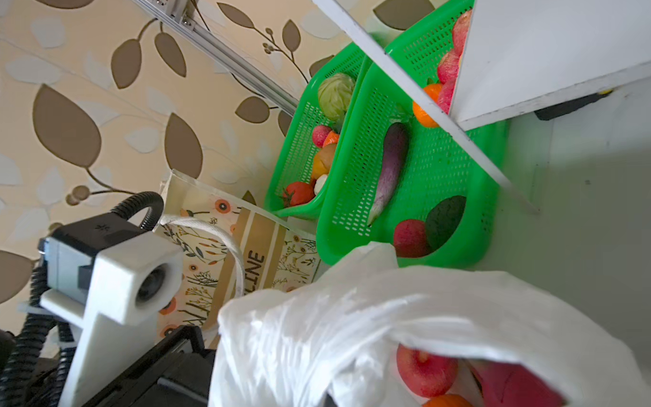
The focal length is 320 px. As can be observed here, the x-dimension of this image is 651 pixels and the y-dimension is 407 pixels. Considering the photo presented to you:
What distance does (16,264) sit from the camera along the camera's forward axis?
61.0cm

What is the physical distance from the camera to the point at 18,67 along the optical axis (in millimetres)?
651

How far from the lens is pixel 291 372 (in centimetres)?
9.6

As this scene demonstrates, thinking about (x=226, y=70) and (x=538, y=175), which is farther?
(x=226, y=70)

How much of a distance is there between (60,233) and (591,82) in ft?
0.92

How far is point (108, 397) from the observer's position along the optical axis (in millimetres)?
165

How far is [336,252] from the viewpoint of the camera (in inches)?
17.97

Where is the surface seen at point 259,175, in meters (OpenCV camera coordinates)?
(-0.174, -0.071, 0.893)

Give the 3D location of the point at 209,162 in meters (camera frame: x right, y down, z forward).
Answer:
(-0.281, -0.094, 0.822)

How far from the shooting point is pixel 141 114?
0.75m

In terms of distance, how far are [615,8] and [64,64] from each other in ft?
2.85

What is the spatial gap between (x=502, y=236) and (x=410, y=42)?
0.34 metres

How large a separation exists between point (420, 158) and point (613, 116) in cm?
24.4

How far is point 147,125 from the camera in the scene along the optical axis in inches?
29.86

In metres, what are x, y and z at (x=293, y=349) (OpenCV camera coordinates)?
(-0.009, 0.042, 0.098)

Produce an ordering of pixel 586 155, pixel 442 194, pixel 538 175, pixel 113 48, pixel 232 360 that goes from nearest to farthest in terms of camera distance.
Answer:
pixel 232 360
pixel 586 155
pixel 538 175
pixel 442 194
pixel 113 48

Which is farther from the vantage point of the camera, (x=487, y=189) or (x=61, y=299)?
(x=487, y=189)

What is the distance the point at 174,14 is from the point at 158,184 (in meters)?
0.37

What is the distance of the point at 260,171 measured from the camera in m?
0.89

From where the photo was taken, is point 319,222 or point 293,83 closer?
point 319,222

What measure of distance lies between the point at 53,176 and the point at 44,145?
0.188ft

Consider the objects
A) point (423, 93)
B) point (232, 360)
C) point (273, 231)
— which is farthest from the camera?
point (273, 231)

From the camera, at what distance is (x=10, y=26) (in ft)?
2.14
